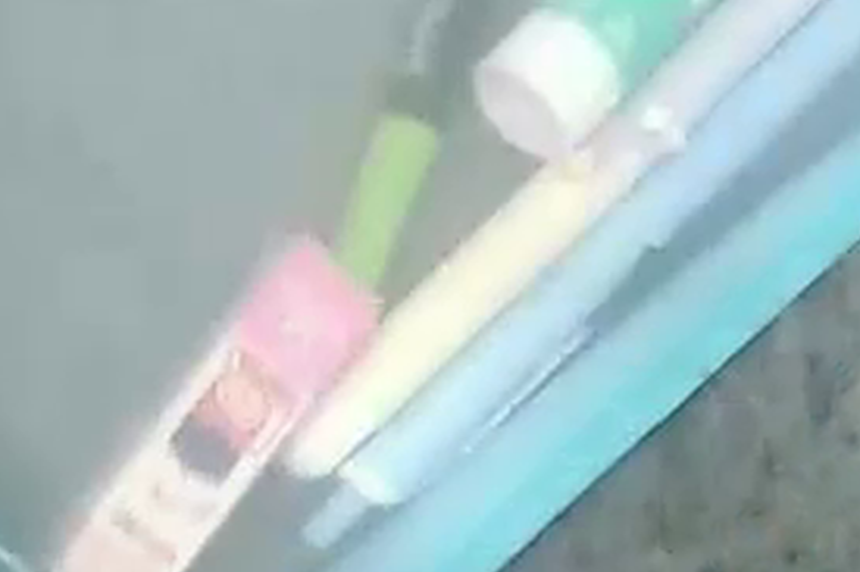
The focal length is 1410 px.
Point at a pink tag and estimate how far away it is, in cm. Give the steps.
Position in the image: (304, 320)
Endpoints: (173, 399), (262, 469)
Size in pixels = sqrt((262 - 173)**2 + (469 - 399)**2) = 113 px
True size ~ 1.7 cm
Distance = focal length * true size / size in pixels = 1410 * 1.7 / 113 = 21.2 cm
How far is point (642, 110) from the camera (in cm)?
21.5
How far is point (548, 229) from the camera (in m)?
0.217
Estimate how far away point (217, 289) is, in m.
0.212
